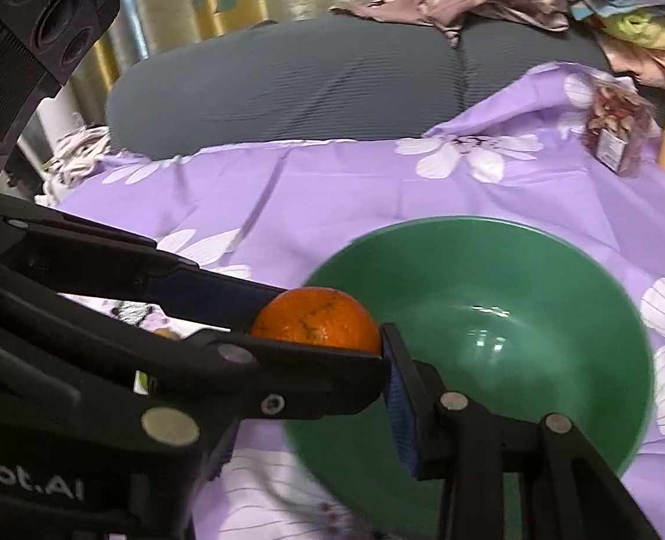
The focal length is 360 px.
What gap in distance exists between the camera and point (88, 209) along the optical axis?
0.509 metres

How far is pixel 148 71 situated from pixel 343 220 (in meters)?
0.617

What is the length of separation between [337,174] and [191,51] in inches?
18.51

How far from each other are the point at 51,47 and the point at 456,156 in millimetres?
445

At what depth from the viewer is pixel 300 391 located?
0.069 metres

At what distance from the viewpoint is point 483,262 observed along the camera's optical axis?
0.242 m

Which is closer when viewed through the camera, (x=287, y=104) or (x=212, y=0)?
(x=287, y=104)

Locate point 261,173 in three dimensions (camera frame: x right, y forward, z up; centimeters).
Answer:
(-10.1, 49.1, 13.6)

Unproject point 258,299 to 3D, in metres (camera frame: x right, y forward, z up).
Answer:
(-0.025, 0.122, -0.010)

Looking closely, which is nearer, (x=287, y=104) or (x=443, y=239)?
(x=443, y=239)

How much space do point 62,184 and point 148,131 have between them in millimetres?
267

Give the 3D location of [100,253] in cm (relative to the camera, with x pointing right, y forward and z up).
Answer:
(-7.1, 9.4, 0.4)

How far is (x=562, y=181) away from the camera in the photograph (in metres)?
0.351

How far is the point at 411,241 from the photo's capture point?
242mm

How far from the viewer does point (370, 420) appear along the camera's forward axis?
0.194 metres

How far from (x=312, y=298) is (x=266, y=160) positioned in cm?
47.0

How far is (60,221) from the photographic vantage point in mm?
93

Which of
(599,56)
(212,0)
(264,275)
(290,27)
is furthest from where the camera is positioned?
(212,0)

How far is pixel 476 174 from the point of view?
0.390 meters

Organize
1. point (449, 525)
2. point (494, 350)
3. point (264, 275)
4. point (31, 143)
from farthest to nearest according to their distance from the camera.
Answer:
point (31, 143) → point (264, 275) → point (494, 350) → point (449, 525)

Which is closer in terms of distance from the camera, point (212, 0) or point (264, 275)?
point (264, 275)

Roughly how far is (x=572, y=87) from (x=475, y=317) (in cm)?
44.4

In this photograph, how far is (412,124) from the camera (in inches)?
21.76
